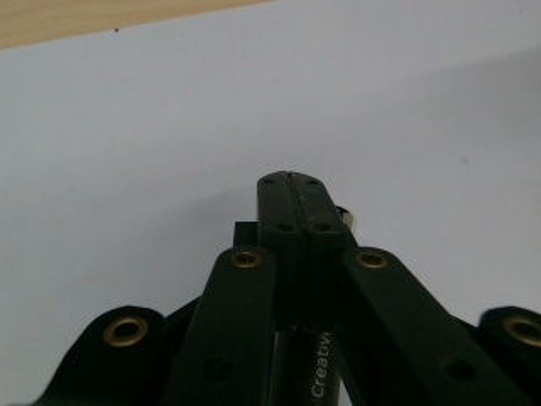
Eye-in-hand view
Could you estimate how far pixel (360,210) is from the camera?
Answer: 0.135 m.
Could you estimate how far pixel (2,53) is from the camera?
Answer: 0.158 m.
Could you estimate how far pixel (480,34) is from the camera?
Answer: 0.180 m.
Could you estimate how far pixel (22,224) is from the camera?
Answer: 0.125 m.
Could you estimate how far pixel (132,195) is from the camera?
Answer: 0.133 m.
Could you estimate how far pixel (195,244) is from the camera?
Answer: 0.126 m.
